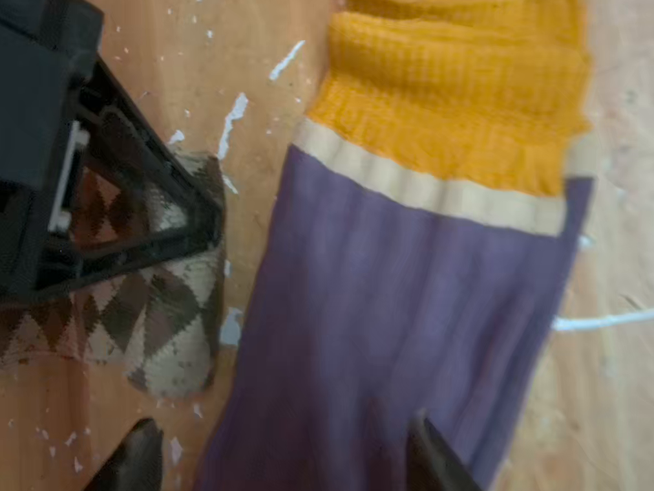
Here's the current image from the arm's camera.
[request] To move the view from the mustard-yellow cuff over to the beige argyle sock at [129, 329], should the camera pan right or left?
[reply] left
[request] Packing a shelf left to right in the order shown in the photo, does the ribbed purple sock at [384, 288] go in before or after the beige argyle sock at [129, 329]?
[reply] after
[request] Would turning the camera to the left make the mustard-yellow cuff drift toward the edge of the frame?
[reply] yes
